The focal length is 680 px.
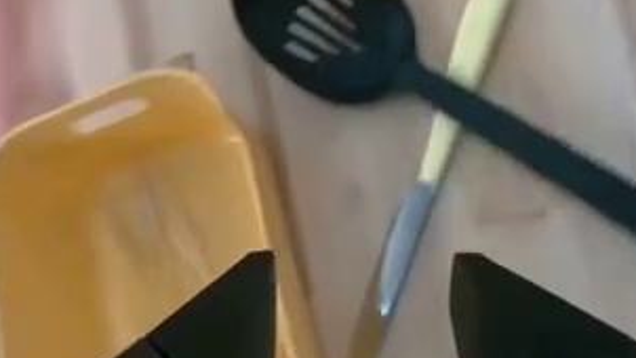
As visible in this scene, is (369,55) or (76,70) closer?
(369,55)

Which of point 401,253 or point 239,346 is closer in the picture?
point 239,346

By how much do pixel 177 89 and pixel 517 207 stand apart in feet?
0.56

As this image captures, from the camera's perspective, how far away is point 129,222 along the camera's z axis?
0.40m

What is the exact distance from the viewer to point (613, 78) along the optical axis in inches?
12.54

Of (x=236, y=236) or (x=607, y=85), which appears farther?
(x=236, y=236)

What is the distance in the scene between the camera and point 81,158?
1.245ft

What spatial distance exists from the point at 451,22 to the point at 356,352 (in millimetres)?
175

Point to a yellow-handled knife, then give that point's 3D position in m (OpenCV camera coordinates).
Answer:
(434, 146), at (0.057, -0.016, 0.337)

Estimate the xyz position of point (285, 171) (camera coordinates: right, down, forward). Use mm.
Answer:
(-18, -4, 372)

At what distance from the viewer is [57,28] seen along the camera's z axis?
44.4 centimetres

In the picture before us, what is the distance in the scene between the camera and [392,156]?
0.35m

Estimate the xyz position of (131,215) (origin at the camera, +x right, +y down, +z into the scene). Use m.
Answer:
(-0.109, 0.021, 0.395)

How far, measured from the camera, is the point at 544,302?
8.7 centimetres

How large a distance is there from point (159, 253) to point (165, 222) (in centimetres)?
1.8

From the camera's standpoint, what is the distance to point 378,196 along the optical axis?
0.35 m

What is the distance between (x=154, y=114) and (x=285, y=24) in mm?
85

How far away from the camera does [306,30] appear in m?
0.37
